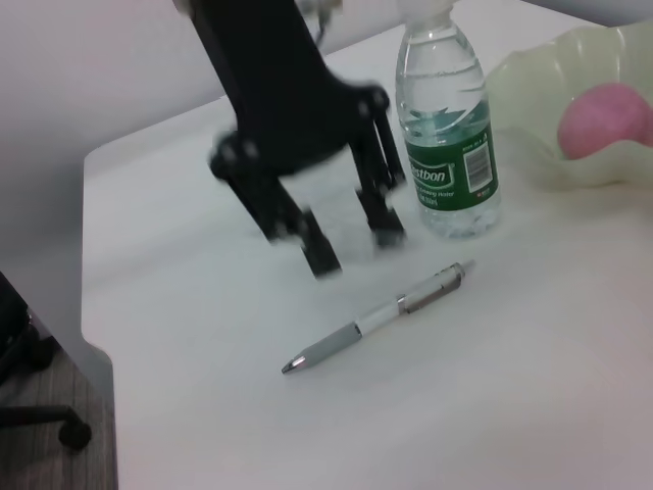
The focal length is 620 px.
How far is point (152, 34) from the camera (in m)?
0.763
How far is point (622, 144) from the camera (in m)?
0.388
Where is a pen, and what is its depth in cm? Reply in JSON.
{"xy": [378, 319], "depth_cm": 39.9}
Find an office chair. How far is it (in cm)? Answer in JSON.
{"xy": [39, 415], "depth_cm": 148.6}
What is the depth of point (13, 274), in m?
0.881
